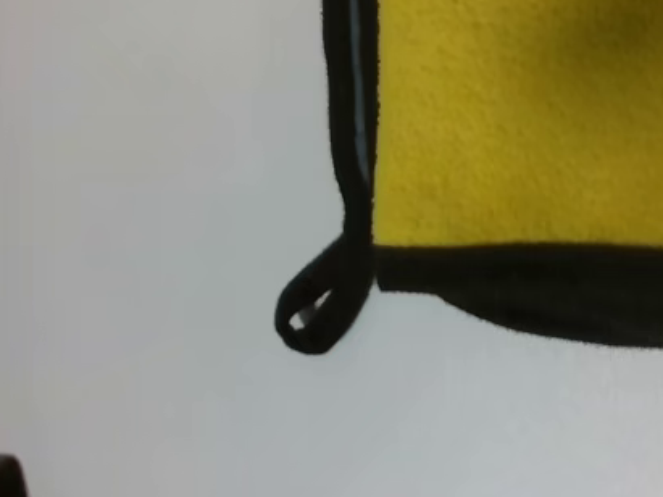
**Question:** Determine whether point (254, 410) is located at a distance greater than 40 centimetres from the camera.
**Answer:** no

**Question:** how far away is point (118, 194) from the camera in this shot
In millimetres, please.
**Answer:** It's roughly 317 millimetres from the lens.

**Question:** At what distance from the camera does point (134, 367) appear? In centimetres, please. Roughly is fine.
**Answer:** I'd say 33 centimetres.

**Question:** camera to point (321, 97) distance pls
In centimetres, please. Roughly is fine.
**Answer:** 25 centimetres, roughly.

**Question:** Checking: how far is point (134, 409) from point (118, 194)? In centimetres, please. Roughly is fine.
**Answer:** Around 7 centimetres, point to point.

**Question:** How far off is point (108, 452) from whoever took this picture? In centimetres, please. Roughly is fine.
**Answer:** About 35 centimetres from the camera.

